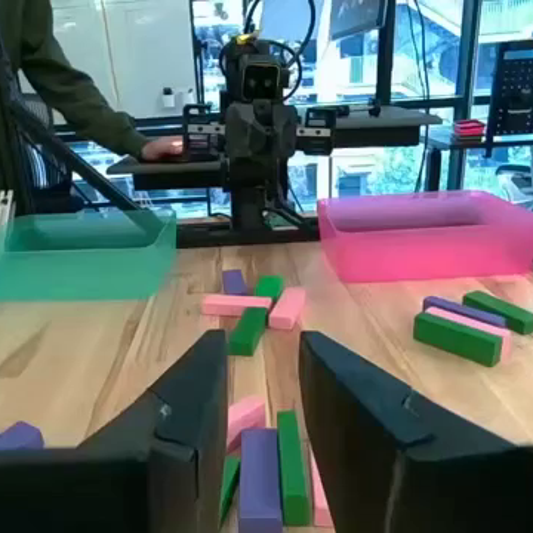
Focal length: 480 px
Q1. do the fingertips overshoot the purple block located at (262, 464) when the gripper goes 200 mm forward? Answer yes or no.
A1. yes

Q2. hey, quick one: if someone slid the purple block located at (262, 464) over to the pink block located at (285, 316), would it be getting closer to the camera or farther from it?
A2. farther

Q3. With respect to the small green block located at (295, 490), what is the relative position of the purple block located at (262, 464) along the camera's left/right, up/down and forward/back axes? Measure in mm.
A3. left: 16, up: 2, forward: 33

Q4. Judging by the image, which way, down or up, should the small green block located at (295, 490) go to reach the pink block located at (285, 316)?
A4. up

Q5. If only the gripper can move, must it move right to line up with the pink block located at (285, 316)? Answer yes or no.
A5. yes

